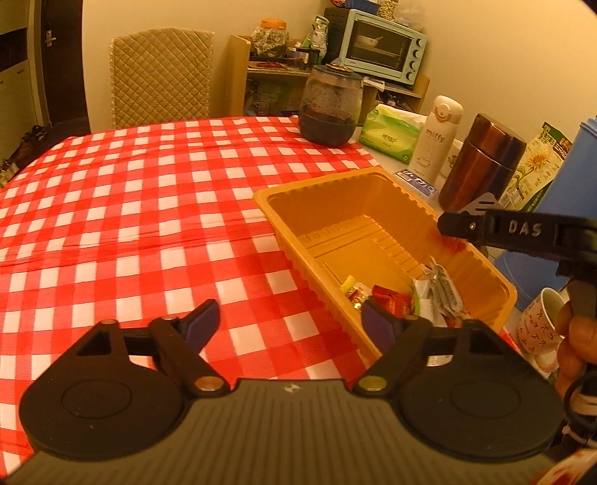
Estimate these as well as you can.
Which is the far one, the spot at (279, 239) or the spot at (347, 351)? The spot at (279, 239)
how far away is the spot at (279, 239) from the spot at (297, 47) About 105.7 centimetres
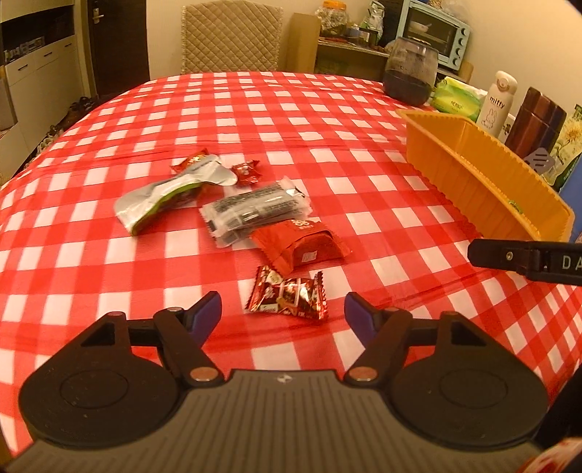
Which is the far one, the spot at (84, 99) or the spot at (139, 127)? The spot at (84, 99)
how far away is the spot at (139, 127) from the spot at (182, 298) About 29.5 centimetres
